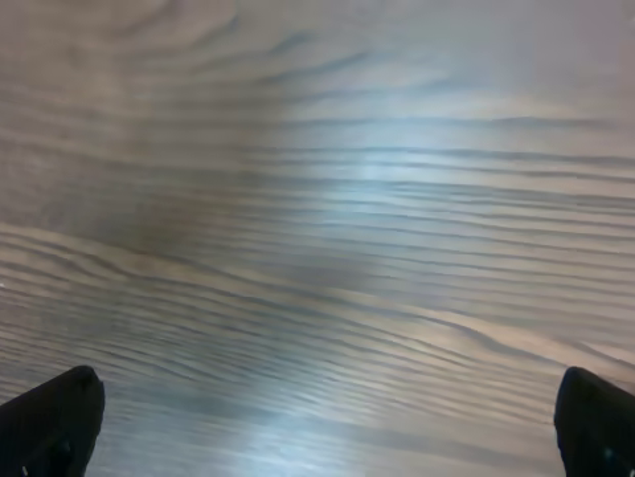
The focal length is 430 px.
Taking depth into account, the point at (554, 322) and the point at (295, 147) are 0.171 m apart.
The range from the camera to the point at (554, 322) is 0.235 m.
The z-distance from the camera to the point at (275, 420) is 0.232 m.
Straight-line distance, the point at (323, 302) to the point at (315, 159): 0.073 m.
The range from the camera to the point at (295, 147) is 0.213 m.
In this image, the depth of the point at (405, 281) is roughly 0.226 m.
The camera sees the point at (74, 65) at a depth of 0.201 m.
